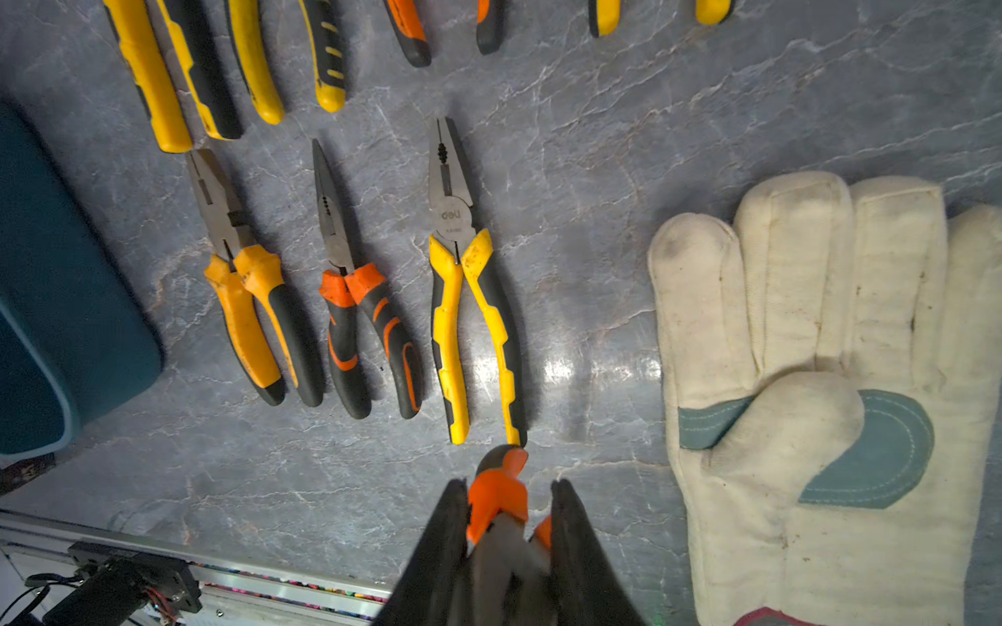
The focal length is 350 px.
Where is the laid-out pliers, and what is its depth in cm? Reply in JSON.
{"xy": [245, 268], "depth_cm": 21.6}
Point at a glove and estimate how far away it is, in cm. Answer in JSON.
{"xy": [830, 322], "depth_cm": 15.1}
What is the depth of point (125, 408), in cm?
32.9
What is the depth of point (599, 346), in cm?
19.8
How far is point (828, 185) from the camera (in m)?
0.13
